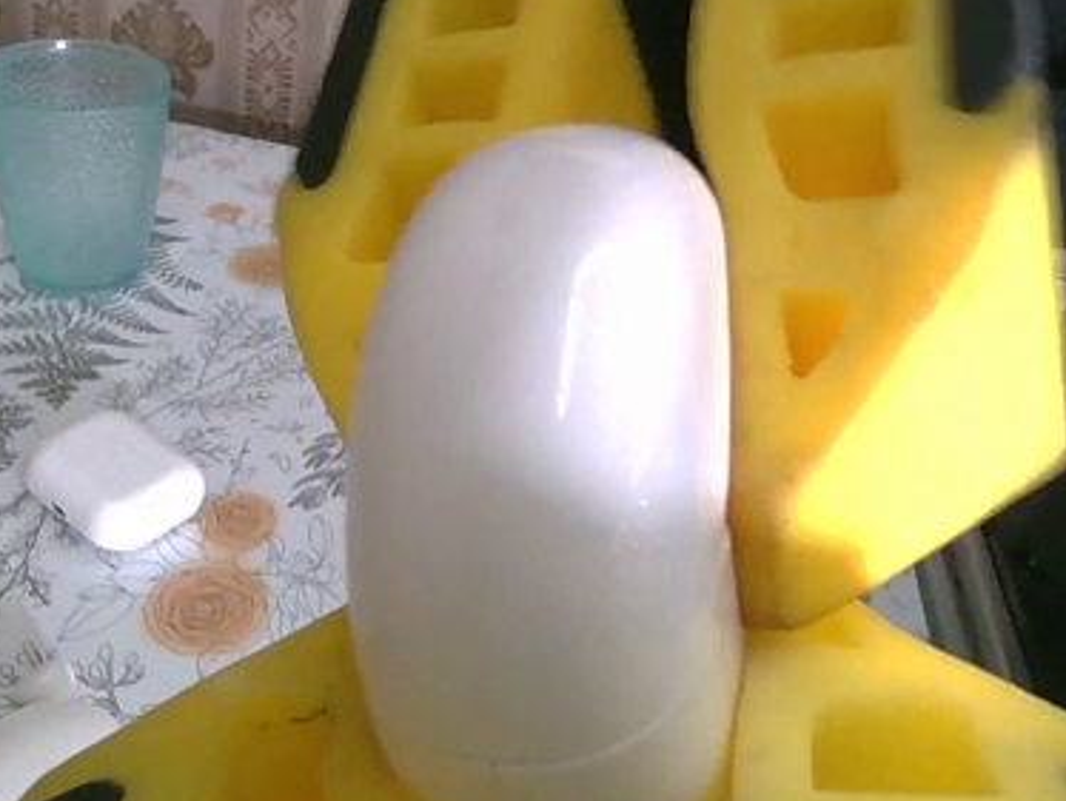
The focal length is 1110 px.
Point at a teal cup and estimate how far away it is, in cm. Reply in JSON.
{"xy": [72, 112], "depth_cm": 44.2}
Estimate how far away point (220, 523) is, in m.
0.397
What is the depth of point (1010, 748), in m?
0.064
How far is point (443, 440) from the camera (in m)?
0.061
